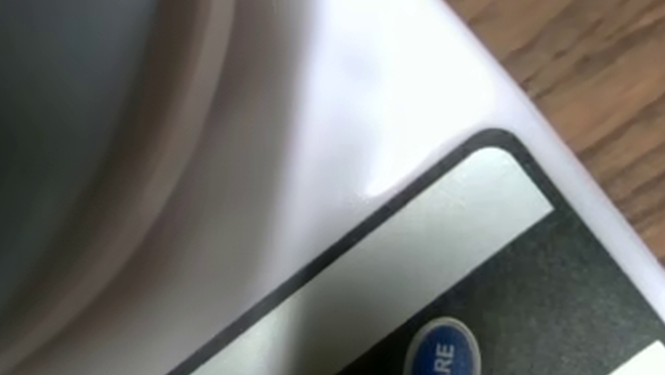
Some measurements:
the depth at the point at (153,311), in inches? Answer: 3.8 in.
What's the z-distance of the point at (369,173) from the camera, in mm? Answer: 98 mm.
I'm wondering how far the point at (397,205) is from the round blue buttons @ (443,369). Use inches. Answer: 1.0 in.
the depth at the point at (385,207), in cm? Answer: 9.8 cm.
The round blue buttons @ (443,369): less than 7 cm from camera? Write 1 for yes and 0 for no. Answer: 0
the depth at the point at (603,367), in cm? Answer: 9.5 cm.
